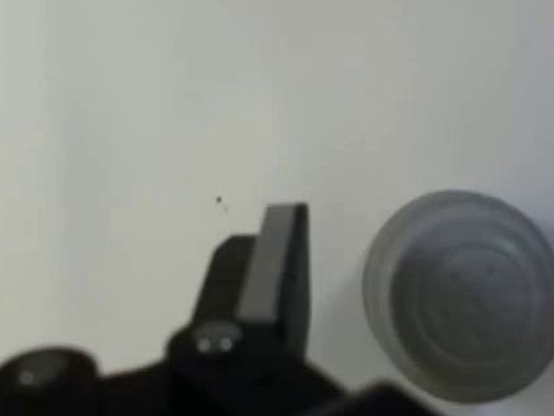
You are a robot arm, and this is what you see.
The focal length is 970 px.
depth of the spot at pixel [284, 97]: 24.9 cm.
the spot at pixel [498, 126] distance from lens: 23.8 cm.
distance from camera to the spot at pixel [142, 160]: 25.5 cm.
